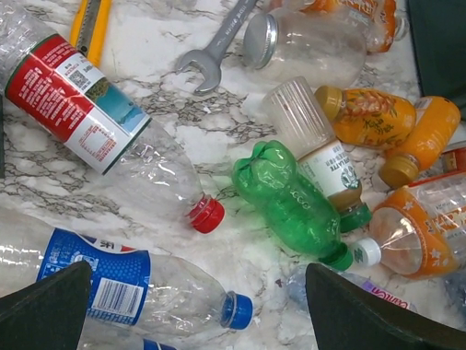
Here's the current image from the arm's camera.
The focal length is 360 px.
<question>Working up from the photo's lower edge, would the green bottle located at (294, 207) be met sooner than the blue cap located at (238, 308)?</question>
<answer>no</answer>
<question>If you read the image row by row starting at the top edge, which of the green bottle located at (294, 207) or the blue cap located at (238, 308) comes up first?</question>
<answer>the green bottle</answer>
